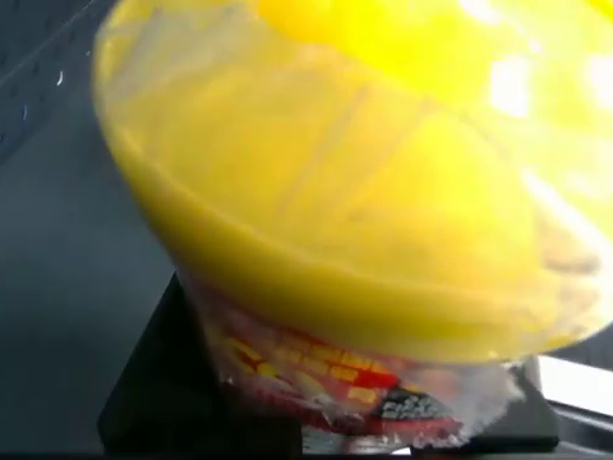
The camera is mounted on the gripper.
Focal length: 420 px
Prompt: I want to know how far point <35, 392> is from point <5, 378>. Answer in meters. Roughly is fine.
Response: 0.02 m

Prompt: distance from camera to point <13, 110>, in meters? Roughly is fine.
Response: 0.27 m

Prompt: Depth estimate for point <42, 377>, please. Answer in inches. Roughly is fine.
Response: 8 in

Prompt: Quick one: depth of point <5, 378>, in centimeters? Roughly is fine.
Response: 20 cm

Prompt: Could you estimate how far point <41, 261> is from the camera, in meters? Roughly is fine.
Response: 0.25 m

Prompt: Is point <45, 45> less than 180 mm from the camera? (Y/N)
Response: N

